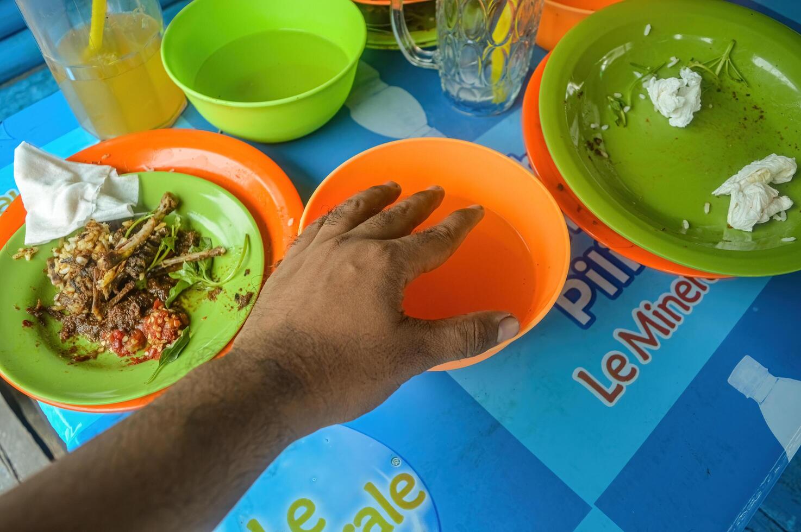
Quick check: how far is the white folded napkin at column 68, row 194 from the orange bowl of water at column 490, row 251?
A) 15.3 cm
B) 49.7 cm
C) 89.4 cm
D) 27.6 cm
D
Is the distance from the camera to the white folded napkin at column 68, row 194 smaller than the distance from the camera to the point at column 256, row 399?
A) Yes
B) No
B
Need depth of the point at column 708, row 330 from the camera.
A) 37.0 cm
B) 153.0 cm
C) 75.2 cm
A
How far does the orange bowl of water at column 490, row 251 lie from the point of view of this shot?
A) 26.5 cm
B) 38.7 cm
B
